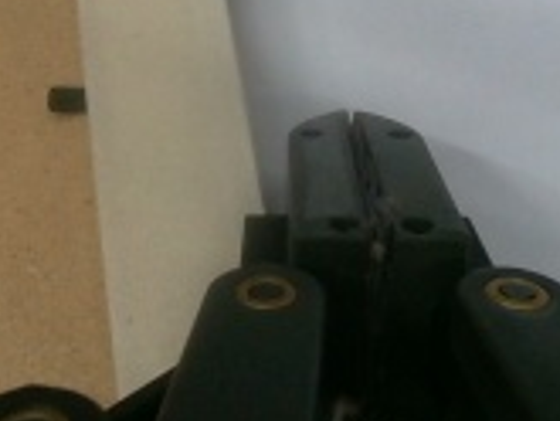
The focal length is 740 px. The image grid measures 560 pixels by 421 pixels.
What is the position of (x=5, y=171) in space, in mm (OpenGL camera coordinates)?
(-57, 8, -153)

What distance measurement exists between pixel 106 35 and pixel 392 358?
0.344ft

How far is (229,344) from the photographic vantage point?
67 millimetres

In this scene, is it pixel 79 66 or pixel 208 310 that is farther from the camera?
pixel 79 66

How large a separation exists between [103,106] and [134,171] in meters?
0.02

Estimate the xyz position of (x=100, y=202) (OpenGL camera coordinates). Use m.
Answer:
(-0.036, 0.002, -0.149)

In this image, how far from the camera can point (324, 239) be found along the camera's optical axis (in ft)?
0.26

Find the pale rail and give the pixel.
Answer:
[151,25]

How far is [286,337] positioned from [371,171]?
0.03 m

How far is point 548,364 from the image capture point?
0.212ft

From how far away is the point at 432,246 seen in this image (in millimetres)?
78

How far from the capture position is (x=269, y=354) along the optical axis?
0.07m

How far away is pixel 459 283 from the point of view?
7.6 cm

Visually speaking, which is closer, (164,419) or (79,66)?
(164,419)

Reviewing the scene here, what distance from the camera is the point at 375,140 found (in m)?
0.10

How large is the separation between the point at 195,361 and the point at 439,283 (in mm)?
29

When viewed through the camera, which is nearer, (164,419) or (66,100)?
(164,419)

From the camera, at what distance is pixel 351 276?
0.08 meters
